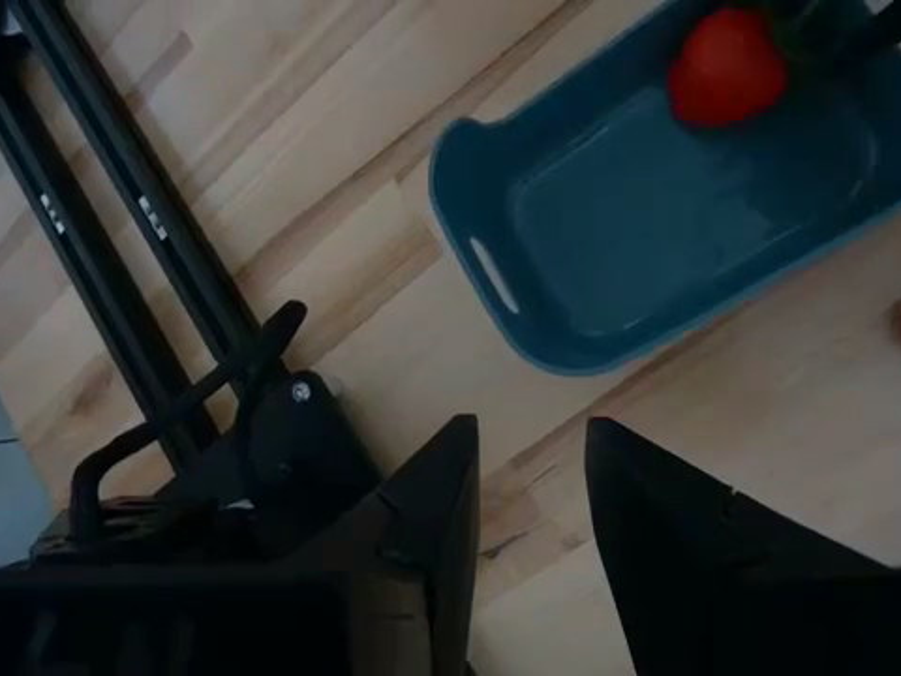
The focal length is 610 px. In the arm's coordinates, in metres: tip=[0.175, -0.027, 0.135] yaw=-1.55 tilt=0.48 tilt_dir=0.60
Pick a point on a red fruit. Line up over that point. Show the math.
Red fruit: at (729, 74)
Going straight down, the gripper lands at: (603, 405)
Error right in the image ≈ 0.047 m
Error up in the image ≈ 0.116 m
Image right, in the arm's axes = (cos(yaw), sin(yaw)) = (cos(-1.55), sin(-1.55)) = (0.021, -1.000)
Image up, in the arm's axes = (-sin(yaw), cos(yaw)) = (1.000, 0.021)
Move = error right * image right + error up * image up = 0.047 * (0.021, -1.000) + 0.116 * (1.000, 0.021) = (0.117, -0.045) m
Goal = tip + move = (0.175, -0.027) + (0.117, -0.045) = (0.292, -0.072) m
Distance to move = sqrt(0.117^2 + (-0.045)^2) = 0.125 m
Already lined up (within 0.02 m)? 0.125 >= 0.02, so no
